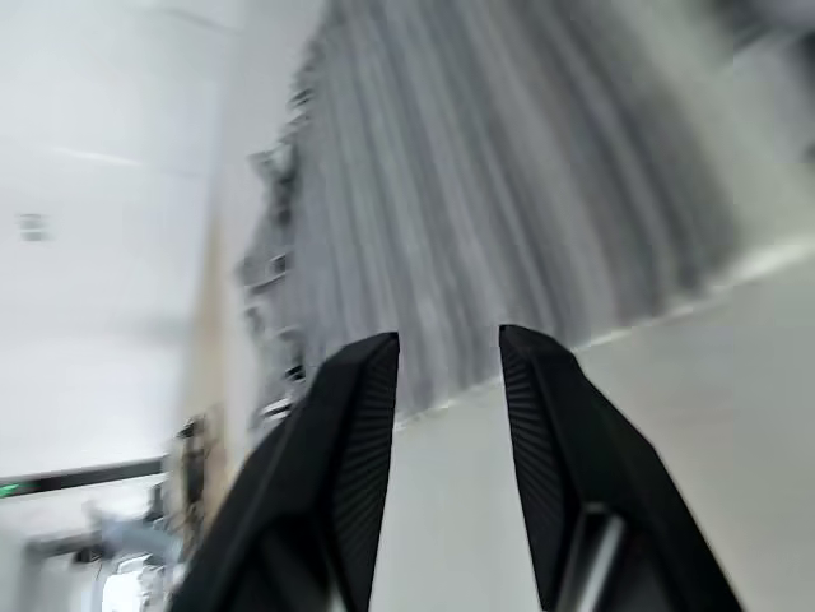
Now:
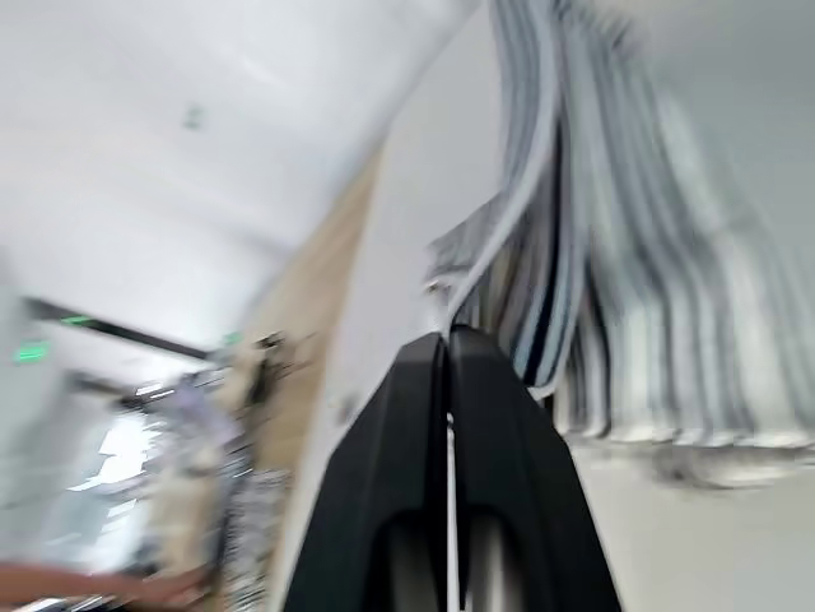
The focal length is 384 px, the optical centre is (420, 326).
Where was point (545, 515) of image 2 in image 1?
on the gripper
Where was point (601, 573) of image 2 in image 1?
on the gripper
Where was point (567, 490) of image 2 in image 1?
on the gripper
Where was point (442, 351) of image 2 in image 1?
on the gripper
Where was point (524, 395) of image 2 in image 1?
on the gripper
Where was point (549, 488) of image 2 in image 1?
on the gripper
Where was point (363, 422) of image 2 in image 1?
on the gripper
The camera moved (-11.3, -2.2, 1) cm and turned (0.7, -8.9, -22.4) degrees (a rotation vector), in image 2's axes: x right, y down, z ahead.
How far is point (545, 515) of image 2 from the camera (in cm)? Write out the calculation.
Match in image 1: it moves with the camera, so can't triangulate
Depth ≈ 5.3 cm
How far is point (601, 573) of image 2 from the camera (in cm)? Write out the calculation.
Match in image 1: it moves with the camera, so can't triangulate
Depth ≈ 4.7 cm
